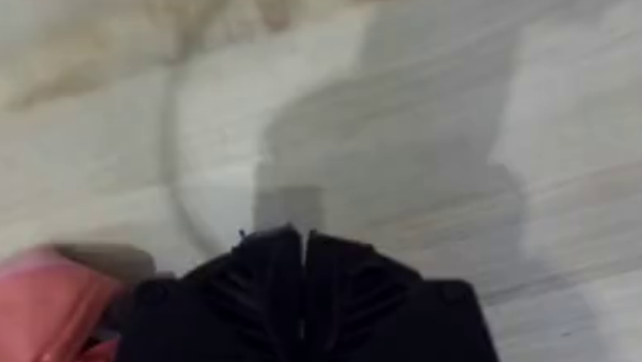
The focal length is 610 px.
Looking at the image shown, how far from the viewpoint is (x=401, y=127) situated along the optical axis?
0.252m

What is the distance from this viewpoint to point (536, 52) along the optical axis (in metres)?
0.246

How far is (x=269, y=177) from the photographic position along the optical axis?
0.842 ft

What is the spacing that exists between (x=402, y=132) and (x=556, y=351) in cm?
11.7

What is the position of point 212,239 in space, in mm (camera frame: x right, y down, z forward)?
(-47, 25, 262)

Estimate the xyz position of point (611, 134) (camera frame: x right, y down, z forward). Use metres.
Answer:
(0.116, -0.019, 0.250)

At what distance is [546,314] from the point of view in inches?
10.38

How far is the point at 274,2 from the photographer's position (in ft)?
0.806

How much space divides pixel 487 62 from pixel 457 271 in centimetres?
8.7

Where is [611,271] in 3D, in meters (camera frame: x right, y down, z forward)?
(0.121, 0.038, 0.259)

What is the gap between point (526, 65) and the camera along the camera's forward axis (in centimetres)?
24.7

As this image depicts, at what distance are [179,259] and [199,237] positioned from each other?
0.014 meters

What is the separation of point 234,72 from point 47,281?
0.358ft

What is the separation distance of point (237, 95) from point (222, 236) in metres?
0.060

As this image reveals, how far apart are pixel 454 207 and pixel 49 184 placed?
173 mm

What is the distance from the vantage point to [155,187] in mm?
259

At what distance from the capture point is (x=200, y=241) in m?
0.262

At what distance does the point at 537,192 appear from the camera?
0.255m
